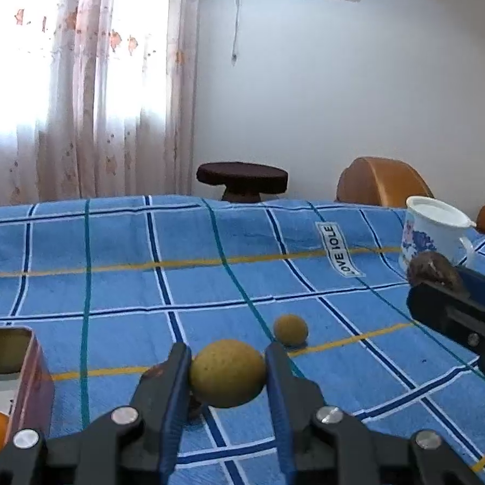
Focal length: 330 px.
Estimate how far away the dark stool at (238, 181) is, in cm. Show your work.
Physical span: about 58.0 cm
Opposite edges: (196, 178), (286, 186)
Span in pixels = sqrt((286 - 196)^2 + (186 - 178)^2) = 90 px
Depth = focal length * physical span / span in pixels = 330 * 58.0 / 90 = 212.7 cm
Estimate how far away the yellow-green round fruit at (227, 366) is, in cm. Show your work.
Physical span: about 2.3 cm
Opposite edges: (227, 339), (227, 407)
Span in pixels = 407 - 339 = 68 px
Depth = focal length * physical span / span in pixels = 330 * 2.3 / 68 = 11.2 cm
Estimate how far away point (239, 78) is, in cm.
221.8
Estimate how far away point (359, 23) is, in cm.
179.4
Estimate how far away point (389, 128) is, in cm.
208.9
